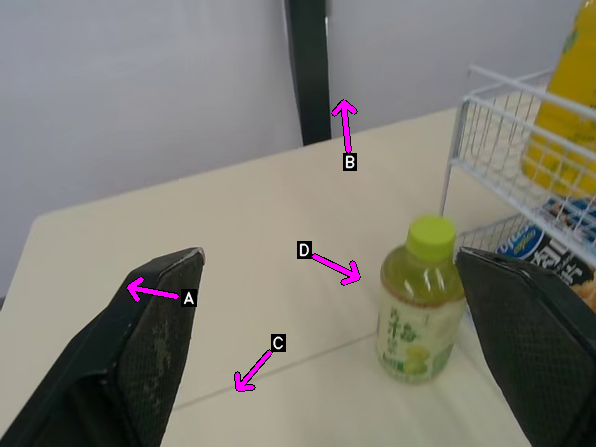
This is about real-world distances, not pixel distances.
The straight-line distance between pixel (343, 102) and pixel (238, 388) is 625 millimetres.
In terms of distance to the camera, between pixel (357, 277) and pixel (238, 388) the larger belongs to pixel (357, 277).
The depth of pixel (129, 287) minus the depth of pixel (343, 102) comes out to -707 millimetres.
